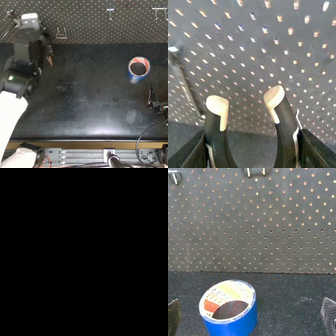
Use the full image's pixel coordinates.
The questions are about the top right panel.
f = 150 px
- Distance of pixel (221, 141) from the lens? Report lengths in inches. Answer in a sentence.
- Pixel (221, 141) sits about 3.3 inches away.
- From the camera's point of view, which is nearer: pixel (241, 111) or pixel (198, 45)? Answer in a sentence.
- Pixel (198, 45) is nearer.
- i need the depth for the pliers @ (281, 121)
Report lengths in inches. Answer in a sentence.
- The depth is 3.3 inches.
- Quick sanity check: pixel (242, 136) more than 30 inches out from the camera? Yes or no?
- no
- So how far is pixel (198, 45) from pixel (273, 19)? Report lengths in inches. Tell me briefly.
- 3.7 inches
- Pixel (326, 133) or pixel (273, 19), which one's closer? Answer in a sentence.
- That would be pixel (273, 19).
- Can you measure the pliers @ (281, 121) to pixel (221, 141)? Report lengths in inches. Tell me briefly.
- Straight line: 1.4 inches.
- What is the distance between the camera and pixel (193, 25)? Report lengths in inches. Tell me briefly.
- Close to 6.5 inches.
